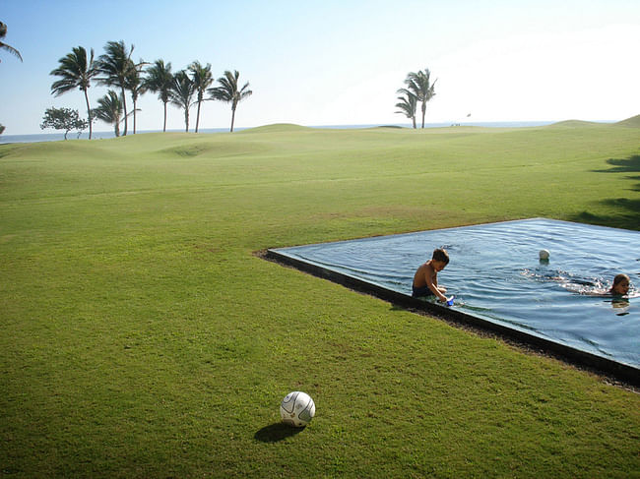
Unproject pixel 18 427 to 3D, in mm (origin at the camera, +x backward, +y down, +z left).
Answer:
(-3844, 1387, 2225)

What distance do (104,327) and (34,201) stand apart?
13172 millimetres

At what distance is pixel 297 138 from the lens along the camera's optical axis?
156 ft

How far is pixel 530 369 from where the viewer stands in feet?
14.8

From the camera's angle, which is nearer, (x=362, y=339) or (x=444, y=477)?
(x=444, y=477)

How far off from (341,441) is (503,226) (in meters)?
8.06

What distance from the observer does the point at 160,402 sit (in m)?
4.12

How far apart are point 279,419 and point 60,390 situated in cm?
195

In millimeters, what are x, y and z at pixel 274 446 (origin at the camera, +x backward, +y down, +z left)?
(-3531, 1401, 310)

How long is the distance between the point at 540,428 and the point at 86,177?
852 inches

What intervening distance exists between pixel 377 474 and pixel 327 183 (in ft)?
54.9

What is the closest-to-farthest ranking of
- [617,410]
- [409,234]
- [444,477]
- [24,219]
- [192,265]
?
1. [444,477]
2. [617,410]
3. [192,265]
4. [409,234]
5. [24,219]

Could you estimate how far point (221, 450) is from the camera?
3.49m

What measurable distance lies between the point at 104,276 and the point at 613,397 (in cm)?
669

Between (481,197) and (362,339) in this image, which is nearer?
(362,339)

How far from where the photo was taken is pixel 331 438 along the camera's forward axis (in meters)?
3.59

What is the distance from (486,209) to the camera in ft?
41.4

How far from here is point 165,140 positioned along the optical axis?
2008 inches

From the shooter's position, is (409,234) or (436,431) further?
(409,234)

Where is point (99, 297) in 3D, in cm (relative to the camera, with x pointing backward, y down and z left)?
(-683, 76, 288)

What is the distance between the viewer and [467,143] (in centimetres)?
3422

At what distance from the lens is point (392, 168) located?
24.2 metres

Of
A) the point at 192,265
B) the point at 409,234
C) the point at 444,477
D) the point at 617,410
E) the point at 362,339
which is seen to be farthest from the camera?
the point at 409,234
